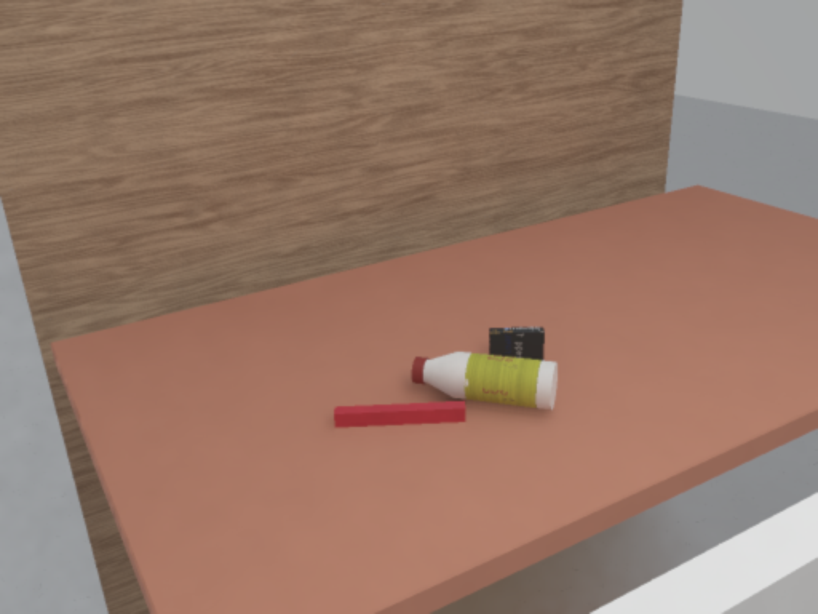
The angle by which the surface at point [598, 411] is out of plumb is 90 deg.
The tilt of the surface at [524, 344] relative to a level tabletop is 90 deg.
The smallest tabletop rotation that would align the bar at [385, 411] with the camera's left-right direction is 1 deg.
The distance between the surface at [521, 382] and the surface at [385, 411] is 14.4 cm.
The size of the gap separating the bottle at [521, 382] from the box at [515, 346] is 5.6 cm.
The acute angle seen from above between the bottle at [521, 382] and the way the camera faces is 72 deg.
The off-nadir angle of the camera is 65 deg.
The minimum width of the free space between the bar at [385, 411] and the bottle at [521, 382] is 1.4 cm.
